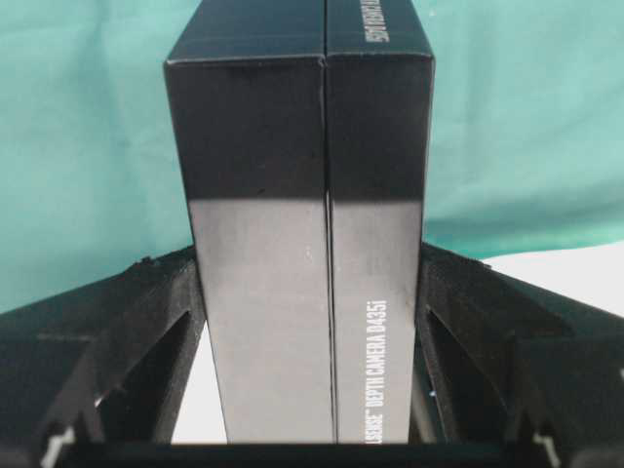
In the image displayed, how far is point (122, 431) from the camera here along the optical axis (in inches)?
4.78

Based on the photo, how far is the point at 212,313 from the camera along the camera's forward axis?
0.150 metres

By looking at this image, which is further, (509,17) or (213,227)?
(509,17)

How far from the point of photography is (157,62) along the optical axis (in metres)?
0.444

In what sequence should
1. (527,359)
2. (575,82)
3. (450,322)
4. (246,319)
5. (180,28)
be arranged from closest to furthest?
1. (527,359)
2. (450,322)
3. (246,319)
4. (180,28)
5. (575,82)

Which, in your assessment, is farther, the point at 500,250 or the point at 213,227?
the point at 500,250

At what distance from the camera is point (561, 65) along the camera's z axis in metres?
0.482

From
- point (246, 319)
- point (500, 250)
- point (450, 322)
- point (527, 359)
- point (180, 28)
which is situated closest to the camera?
point (527, 359)

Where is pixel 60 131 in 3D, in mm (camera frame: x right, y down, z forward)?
(-181, -74, 465)

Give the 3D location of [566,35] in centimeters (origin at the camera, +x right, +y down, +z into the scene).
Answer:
(20.1, -14.7, 46.9)

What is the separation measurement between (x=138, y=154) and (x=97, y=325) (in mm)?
397

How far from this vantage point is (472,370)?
0.429ft

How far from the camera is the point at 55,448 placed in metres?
0.086

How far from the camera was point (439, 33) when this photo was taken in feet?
1.478

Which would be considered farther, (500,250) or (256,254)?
(500,250)

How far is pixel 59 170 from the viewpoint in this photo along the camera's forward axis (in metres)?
0.482

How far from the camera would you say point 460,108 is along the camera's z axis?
19.06 inches

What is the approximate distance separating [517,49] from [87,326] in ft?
1.458

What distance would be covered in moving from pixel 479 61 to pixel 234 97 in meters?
0.393

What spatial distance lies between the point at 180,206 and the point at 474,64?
0.255m

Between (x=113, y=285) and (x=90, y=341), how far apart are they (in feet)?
0.095

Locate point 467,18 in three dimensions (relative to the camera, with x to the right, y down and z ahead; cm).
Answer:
(12.0, -15.3, 44.7)

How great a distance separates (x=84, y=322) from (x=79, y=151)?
15.89 inches
